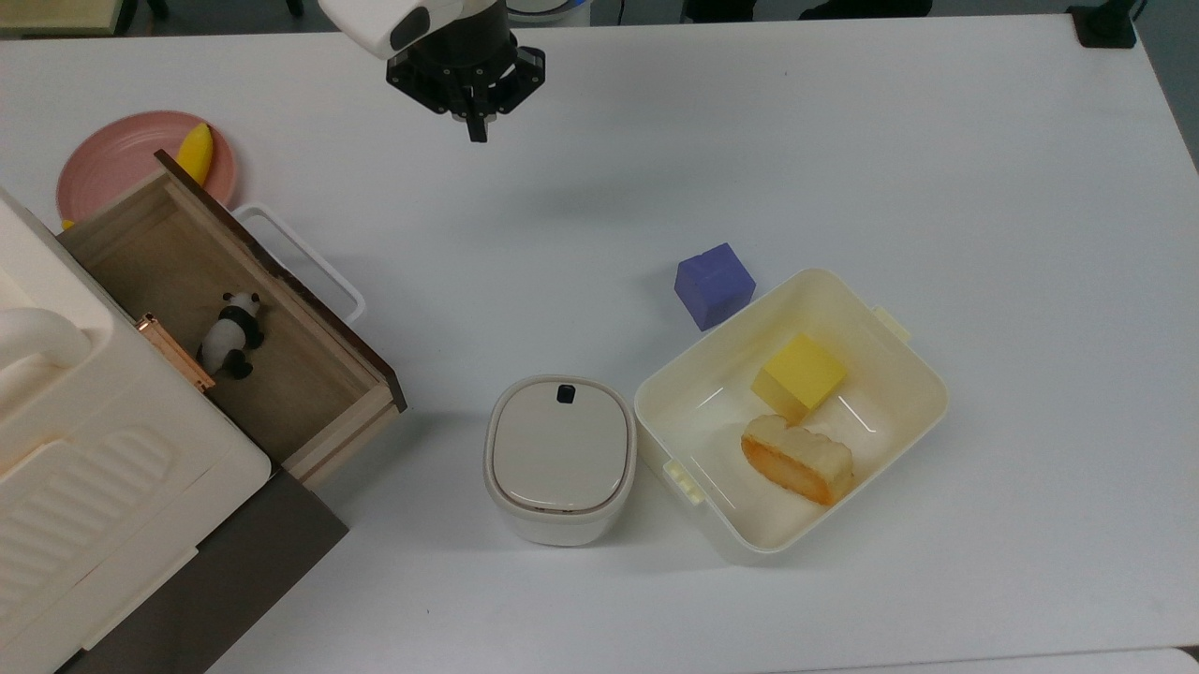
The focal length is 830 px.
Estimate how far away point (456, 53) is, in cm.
59.7
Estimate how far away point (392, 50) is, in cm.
53.8
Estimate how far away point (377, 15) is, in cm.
52.3
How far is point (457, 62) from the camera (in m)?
0.60
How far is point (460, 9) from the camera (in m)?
0.55
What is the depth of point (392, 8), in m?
0.52
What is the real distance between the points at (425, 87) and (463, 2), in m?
0.14
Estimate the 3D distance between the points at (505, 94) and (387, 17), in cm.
16.9
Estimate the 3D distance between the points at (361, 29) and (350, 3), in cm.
1.9
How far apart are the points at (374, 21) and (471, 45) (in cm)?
8.7
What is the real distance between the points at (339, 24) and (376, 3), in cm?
3.0
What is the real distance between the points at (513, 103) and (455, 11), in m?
0.14
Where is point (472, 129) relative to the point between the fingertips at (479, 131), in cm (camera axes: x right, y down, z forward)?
-0.3, 0.4, -2.1
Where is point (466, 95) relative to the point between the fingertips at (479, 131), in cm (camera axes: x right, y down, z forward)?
-0.4, -1.9, -4.2
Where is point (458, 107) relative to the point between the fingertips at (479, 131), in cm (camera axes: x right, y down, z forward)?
-1.0, -0.7, -5.2
